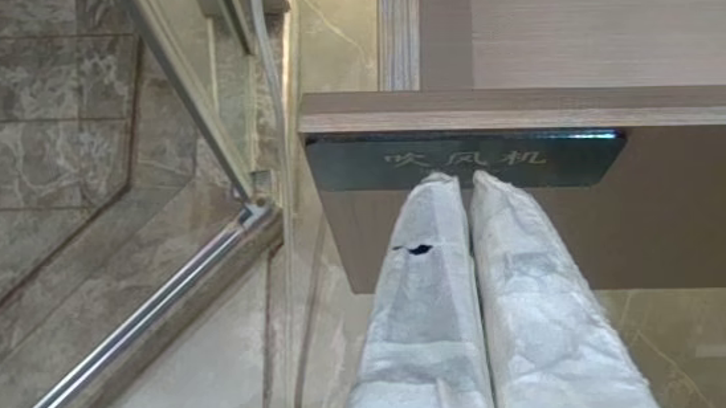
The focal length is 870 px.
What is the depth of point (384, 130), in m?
0.265
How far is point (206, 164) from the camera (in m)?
0.653
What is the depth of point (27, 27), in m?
0.706
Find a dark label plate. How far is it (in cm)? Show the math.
Location: (538, 159)
Opposite edges: (309, 162), (615, 158)
Apparent size = √((615 - 309)² + (162 - 158)²) = 306 px
True size ≈ 10.1 cm
Depth = focal length × true size / apparent size = 870 × 10.1 / 306 = 28.7 cm
